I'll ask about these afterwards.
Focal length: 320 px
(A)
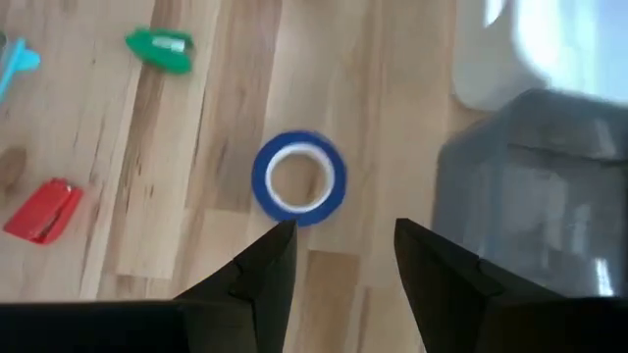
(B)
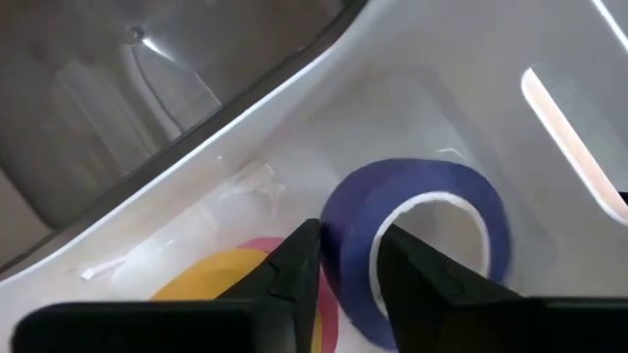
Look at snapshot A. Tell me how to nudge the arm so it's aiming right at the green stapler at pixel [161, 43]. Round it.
left 11 centimetres and up 7 centimetres

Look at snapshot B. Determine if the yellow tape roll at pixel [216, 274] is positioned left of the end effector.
yes

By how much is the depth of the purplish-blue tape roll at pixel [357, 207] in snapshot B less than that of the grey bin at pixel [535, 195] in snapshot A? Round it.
16 centimetres

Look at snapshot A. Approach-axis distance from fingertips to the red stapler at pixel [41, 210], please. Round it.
~7 centimetres

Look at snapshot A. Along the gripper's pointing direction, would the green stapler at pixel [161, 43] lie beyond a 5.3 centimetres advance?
yes

